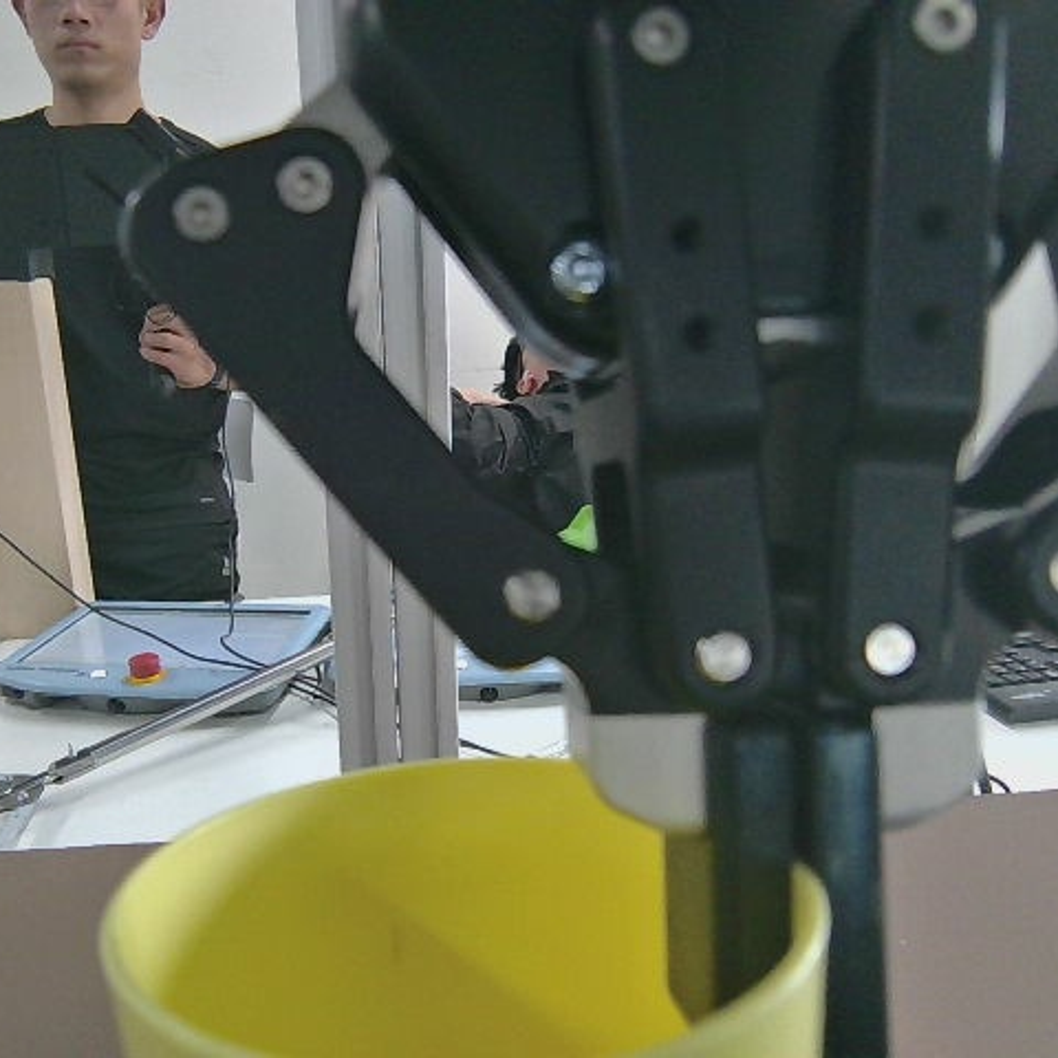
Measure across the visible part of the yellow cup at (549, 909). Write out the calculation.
Physical size ≈ 7.8 cm
Edge pixels: (106, 909), (827, 909)
Size in the image = 827 - 106 = 721 px
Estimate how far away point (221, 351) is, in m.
0.114
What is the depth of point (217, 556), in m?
1.479
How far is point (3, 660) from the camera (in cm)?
110.3
